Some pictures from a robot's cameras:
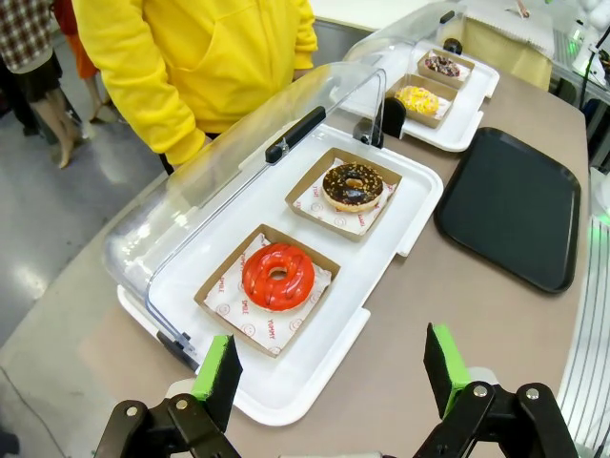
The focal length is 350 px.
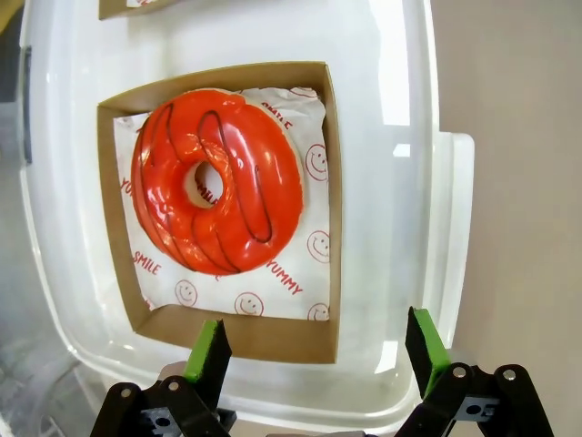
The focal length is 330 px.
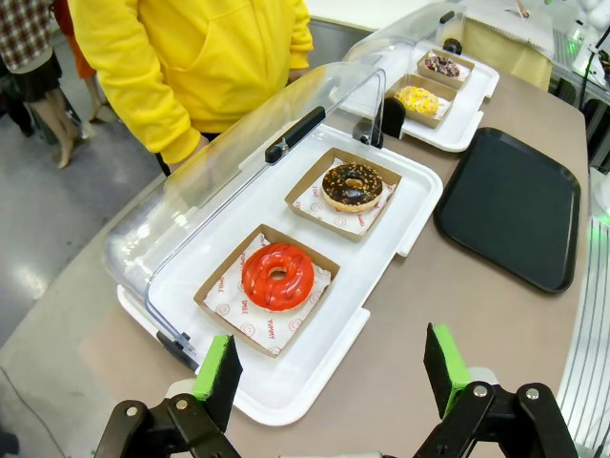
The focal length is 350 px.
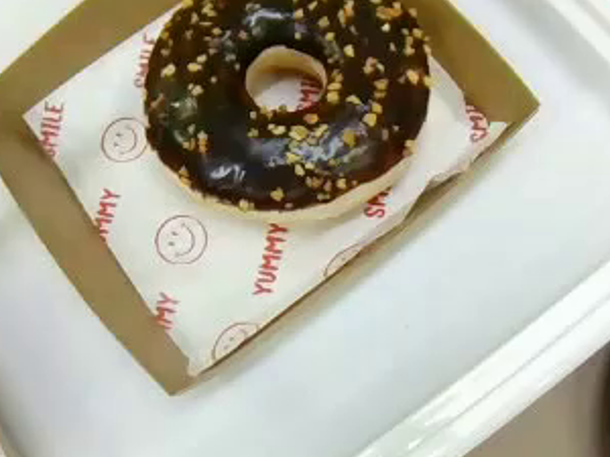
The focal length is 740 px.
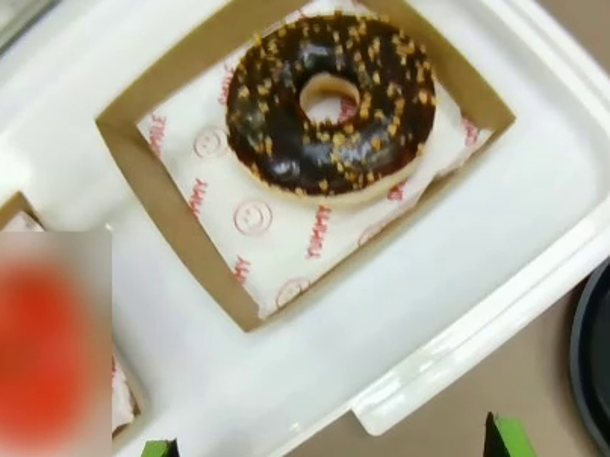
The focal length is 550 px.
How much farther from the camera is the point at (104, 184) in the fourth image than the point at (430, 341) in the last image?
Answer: 43 mm
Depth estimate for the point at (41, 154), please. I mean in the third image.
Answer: roughly 2117 mm
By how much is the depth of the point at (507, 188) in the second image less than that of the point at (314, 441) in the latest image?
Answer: 86 mm
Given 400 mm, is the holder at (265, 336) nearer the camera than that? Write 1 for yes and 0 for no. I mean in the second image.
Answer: 1
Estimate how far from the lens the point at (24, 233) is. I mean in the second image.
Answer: roughly 206 mm
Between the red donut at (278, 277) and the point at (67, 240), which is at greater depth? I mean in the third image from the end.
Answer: the point at (67, 240)
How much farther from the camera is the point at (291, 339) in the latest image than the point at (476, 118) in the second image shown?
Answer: 95 mm
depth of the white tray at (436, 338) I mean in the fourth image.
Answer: roughly 229 mm
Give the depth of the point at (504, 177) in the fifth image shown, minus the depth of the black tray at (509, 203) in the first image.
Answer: -300 mm
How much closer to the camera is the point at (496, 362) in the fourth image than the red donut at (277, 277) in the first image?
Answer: 231 mm
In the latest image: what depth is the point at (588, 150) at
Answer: roughly 227 mm
